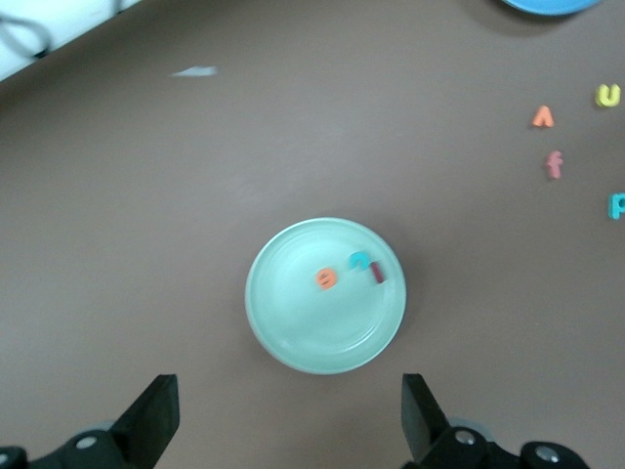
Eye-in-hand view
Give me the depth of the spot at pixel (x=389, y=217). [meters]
0.484 meters
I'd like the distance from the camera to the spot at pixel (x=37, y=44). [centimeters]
41.9 centimeters
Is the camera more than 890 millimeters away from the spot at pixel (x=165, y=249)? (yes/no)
no
